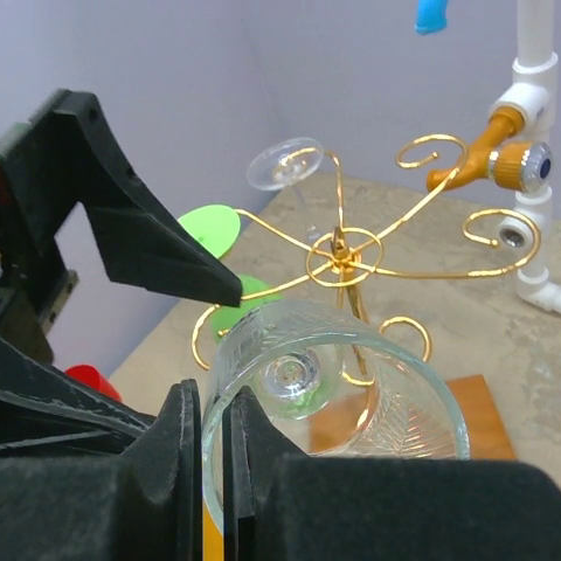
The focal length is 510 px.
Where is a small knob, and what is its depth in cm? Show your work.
Position in the image: (520, 163)
Opposite edges: (519, 143), (519, 189)
Span in the image = 189 - 143 = 46 px
Real span ~ 3.5 cm
Depth = focal length * real span / span in the image = 510 * 3.5 / 46 = 38.8 cm
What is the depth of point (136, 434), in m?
0.190
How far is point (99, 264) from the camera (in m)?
0.788
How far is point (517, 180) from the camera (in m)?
0.384
